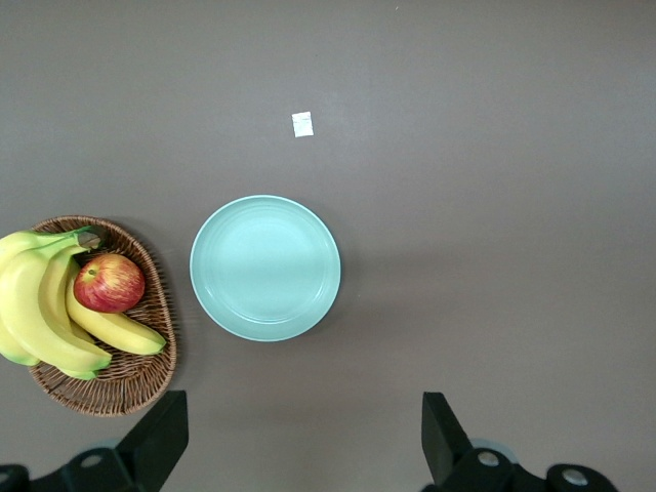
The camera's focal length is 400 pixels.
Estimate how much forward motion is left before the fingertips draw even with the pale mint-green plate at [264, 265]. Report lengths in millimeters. 383 mm
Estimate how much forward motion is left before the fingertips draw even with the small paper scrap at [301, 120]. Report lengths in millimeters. 371 mm
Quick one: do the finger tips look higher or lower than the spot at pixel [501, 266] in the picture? Lower
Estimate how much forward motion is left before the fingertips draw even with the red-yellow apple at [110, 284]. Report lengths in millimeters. 308 mm
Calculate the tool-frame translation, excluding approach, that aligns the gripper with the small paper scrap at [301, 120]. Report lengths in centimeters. Left 2.9 cm; up 20.0 cm
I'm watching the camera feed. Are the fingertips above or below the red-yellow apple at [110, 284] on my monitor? Below
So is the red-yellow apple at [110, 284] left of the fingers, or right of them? Left
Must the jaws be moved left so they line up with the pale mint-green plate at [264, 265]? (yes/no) Yes
